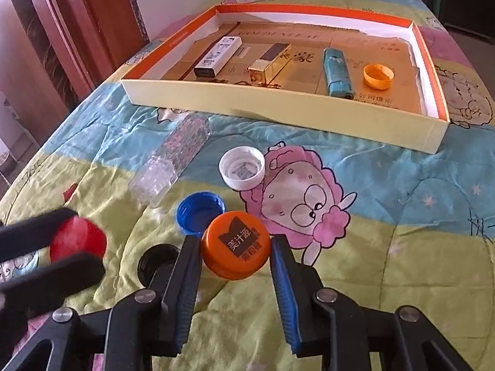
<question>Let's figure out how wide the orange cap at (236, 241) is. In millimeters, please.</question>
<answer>30mm</answer>
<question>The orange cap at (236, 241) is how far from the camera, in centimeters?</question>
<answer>11.3cm</answer>
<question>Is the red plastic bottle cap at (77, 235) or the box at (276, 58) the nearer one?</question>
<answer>the red plastic bottle cap</answer>
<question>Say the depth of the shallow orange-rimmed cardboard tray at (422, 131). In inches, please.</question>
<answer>6.6in</answer>
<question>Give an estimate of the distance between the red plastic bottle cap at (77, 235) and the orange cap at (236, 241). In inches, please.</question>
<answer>2.8in</answer>
